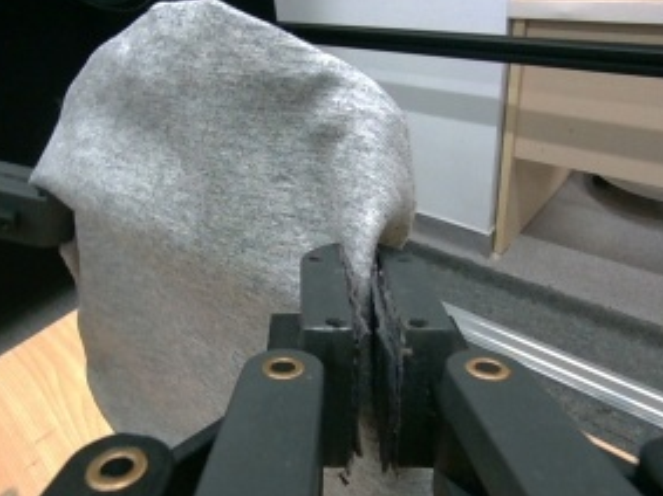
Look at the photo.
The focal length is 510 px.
Distance from camera to the spot at pixel [579, 253]: does it exceed 3 m? Answer: No
Find the depth of the spot at pixel [593, 277]. Give it in metres. Roughly is fine. Answer: 1.4 m
In this image, which is closer: the spot at pixel [282, 272] or the spot at pixel [64, 370]? Answer: The spot at pixel [282, 272]
